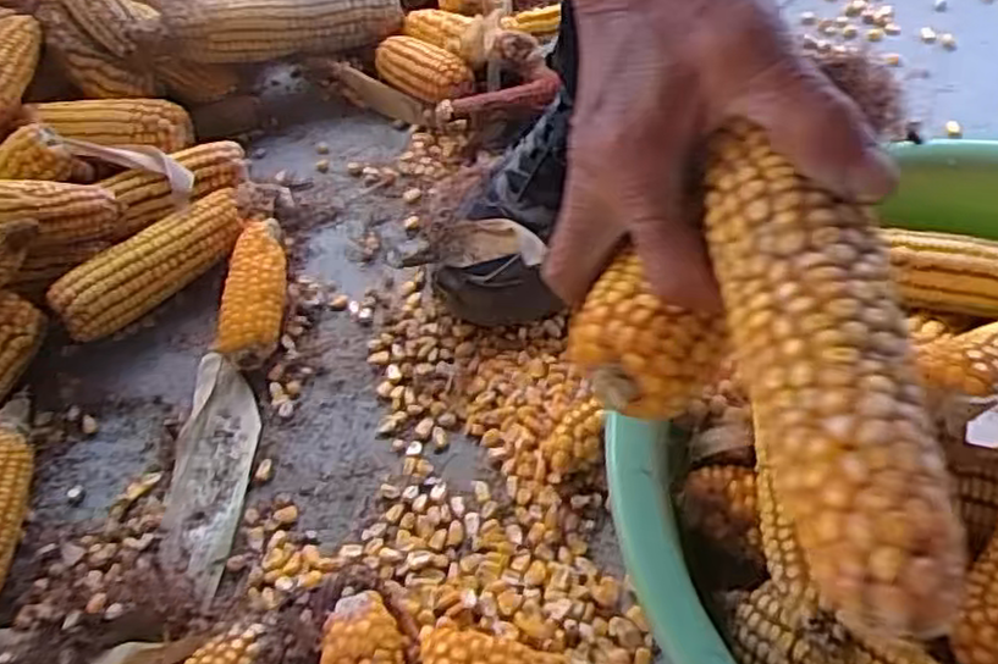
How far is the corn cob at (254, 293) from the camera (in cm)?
56.6
